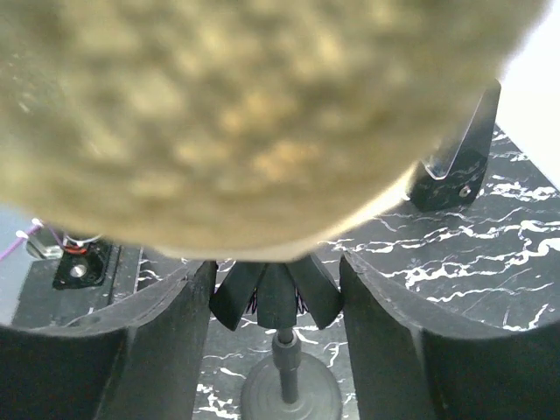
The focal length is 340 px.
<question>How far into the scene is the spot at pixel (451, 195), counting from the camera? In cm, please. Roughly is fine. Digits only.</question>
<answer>55</answer>
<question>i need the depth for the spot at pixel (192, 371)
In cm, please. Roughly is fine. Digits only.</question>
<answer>11</answer>
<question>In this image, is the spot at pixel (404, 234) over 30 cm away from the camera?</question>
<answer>Yep.</answer>
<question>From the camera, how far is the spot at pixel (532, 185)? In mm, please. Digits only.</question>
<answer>596</answer>
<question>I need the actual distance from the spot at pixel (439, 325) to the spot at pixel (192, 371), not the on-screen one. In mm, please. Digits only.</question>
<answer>77</answer>
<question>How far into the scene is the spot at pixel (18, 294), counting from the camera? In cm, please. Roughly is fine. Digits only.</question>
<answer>47</answer>
